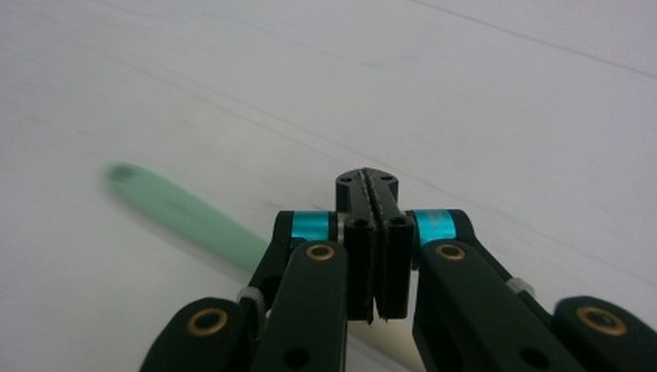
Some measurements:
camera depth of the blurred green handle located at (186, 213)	12.6 cm.
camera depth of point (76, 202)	12.7 cm.
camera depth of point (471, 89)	16.6 cm.
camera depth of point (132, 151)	14.0 cm.
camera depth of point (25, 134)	14.2 cm.
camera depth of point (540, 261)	12.2 cm.
